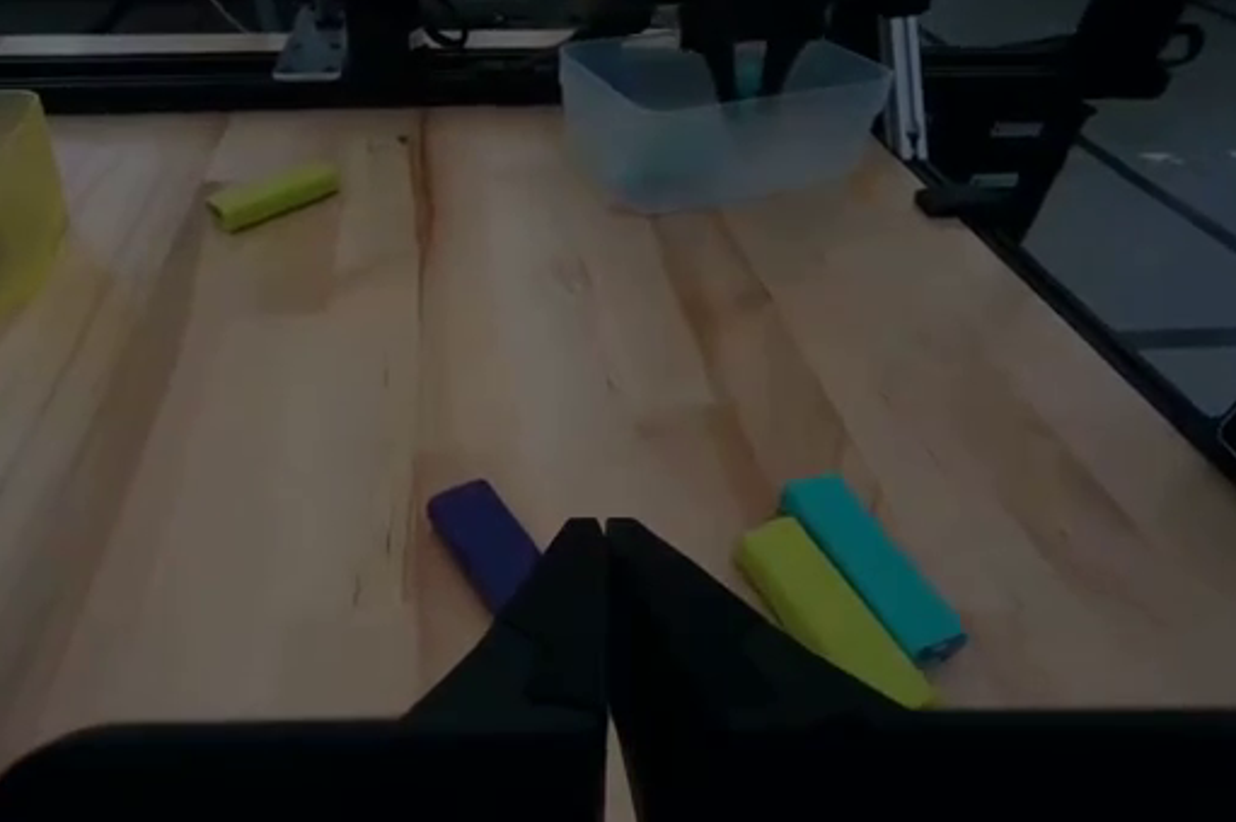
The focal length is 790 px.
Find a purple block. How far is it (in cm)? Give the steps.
Location: (480, 530)
Opposite edges: (454, 562), (514, 518)
Size in pixels = √((514 - 454)² + (562 - 518)²) = 74 px
Physical size ≈ 2.7 cm
Depth = focal length × physical size / size in pixels = 790 × 2.7 / 74 = 28.8 cm
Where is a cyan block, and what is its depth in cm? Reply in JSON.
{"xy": [871, 564], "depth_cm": 26.6}
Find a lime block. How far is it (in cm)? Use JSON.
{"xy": [823, 610], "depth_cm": 25.3}
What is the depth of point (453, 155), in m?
0.53
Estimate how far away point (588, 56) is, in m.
0.51
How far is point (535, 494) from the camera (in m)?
0.31
